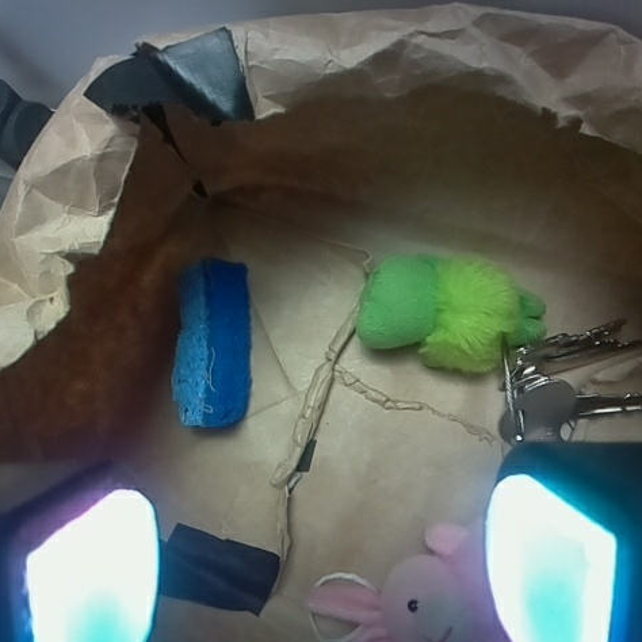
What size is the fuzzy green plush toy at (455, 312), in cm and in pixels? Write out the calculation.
Actual size ≈ 7.4 cm
Opposite edges: (362, 299), (545, 326)
Apparent size = sqrt((545 - 362)^2 + (326 - 299)^2) = 185 px
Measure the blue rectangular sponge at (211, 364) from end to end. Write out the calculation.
Actual size ≈ 6.7 cm
Opposite edges: (211, 259), (211, 427)
Apparent size = 427 - 259 = 168 px
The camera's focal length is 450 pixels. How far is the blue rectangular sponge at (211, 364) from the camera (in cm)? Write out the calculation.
Depth = focal length * actual size / apparent size = 450 * 6.7 / 168 = 17.9 cm
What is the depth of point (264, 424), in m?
0.190
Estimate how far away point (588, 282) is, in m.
0.181
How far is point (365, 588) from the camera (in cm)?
17.2
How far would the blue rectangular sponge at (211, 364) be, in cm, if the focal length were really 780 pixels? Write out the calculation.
Depth = focal length * actual size / apparent size = 780 * 6.7 / 168 = 31.1 cm
